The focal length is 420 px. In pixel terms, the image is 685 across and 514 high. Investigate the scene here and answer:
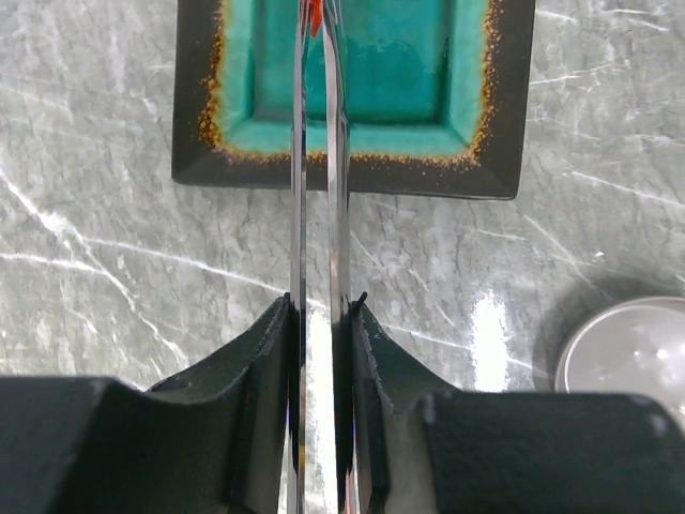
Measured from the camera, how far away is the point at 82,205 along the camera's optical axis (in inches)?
11.10

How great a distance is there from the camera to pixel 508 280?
26.8 cm

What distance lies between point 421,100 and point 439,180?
0.172 feet

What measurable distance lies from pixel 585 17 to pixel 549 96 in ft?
0.173

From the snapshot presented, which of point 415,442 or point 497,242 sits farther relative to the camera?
point 497,242

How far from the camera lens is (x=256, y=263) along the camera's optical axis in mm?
277

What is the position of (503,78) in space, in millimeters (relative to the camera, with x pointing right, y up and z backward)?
(95, 106, -244)

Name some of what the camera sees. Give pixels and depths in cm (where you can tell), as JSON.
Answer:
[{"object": "grey lid", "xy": [632, 354], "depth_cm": 25.9}, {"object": "teal plate", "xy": [353, 177]}]

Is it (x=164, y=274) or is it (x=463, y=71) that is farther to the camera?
(x=164, y=274)

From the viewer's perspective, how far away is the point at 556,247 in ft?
0.872

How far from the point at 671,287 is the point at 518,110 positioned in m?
0.151

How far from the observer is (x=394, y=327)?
274mm

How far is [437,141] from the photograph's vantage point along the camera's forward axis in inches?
9.98

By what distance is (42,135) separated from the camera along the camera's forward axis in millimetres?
281

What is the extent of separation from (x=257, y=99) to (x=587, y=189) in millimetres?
215

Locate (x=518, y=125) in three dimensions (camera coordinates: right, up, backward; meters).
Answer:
(0.103, 0.078, -0.243)

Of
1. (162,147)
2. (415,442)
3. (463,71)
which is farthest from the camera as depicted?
(162,147)

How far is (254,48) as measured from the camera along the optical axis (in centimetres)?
25.8
